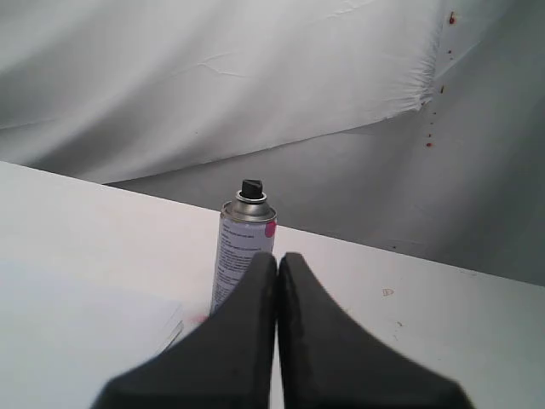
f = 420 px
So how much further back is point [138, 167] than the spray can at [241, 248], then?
0.621m
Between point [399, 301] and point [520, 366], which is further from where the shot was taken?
point [399, 301]
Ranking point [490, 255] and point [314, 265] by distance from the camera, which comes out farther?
point [490, 255]
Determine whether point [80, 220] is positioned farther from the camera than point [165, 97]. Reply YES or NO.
NO
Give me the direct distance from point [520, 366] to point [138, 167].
0.869m
